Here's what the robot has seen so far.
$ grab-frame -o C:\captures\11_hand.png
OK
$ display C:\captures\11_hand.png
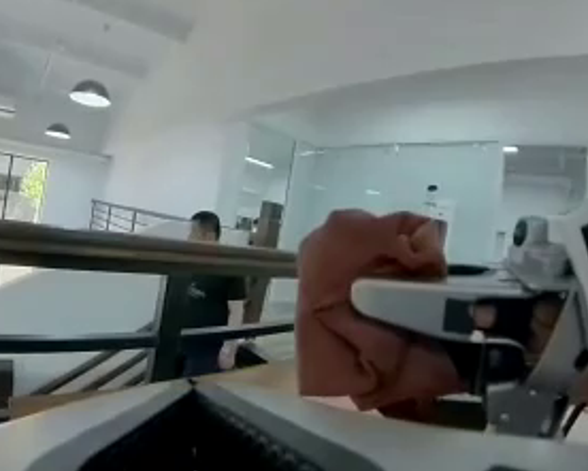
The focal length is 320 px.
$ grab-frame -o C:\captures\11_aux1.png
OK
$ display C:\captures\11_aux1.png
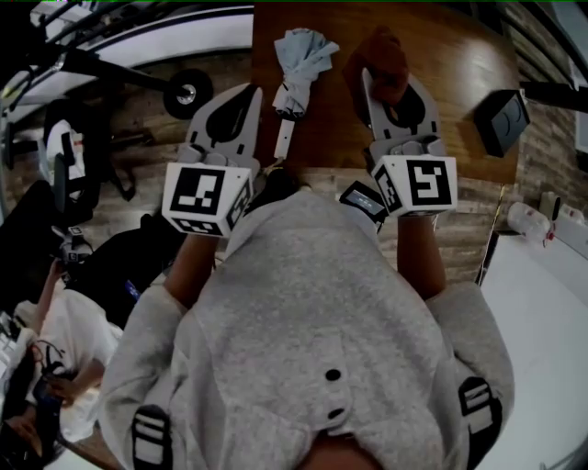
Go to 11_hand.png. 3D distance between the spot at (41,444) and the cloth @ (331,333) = 18 centimetres
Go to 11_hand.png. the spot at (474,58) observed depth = 185 centimetres
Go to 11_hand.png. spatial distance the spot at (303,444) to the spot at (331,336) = 14 centimetres
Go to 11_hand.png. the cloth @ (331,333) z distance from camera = 22 centimetres
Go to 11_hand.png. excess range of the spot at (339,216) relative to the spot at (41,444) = 19 centimetres
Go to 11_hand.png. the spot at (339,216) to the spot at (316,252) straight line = 3 centimetres
